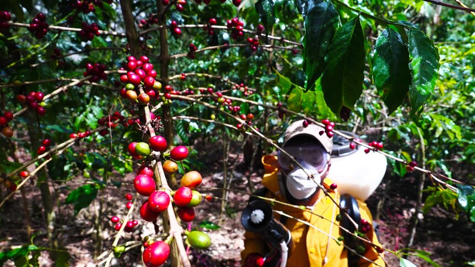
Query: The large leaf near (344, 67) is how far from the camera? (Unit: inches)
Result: Close to 19.0 inches.
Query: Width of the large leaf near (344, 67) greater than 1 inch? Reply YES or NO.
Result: YES
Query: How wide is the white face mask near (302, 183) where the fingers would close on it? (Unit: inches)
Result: Close to 4.5 inches.
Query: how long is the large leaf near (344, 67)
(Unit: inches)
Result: Best guess, 6.1 inches.
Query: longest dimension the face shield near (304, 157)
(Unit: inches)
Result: Estimated 7.0 inches.
